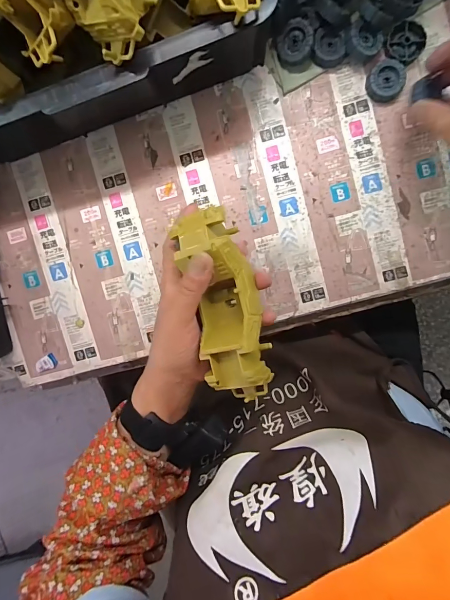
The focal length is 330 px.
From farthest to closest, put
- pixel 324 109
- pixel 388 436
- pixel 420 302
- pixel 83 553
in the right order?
1. pixel 420 302
2. pixel 324 109
3. pixel 83 553
4. pixel 388 436

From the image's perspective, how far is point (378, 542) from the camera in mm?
217

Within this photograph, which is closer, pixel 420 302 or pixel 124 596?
pixel 124 596

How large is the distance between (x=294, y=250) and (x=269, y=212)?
0.05 meters

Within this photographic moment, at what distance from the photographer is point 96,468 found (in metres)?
0.31

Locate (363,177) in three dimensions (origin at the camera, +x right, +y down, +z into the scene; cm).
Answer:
(15.7, -13.8, 37.2)

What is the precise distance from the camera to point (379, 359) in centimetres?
41.8

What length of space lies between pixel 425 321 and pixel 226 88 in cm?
96.2

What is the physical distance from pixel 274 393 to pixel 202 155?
0.28 metres

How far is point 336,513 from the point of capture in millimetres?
241

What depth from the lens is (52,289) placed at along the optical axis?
0.41m

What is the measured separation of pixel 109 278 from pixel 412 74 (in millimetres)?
407

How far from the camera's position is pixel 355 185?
37.4 cm

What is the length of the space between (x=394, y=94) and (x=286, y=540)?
0.44 metres

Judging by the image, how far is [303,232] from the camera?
1.253 ft

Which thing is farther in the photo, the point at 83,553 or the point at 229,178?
the point at 229,178

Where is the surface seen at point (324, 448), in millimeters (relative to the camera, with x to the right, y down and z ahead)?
(84, 126, 279)

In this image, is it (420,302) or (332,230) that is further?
(420,302)

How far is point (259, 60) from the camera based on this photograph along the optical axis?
13.55 inches

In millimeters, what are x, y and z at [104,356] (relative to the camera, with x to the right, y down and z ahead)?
(-150, 70, 411)

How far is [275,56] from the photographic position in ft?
1.19

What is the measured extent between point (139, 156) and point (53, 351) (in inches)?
10.28

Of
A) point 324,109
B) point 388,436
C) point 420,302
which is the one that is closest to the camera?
point 388,436
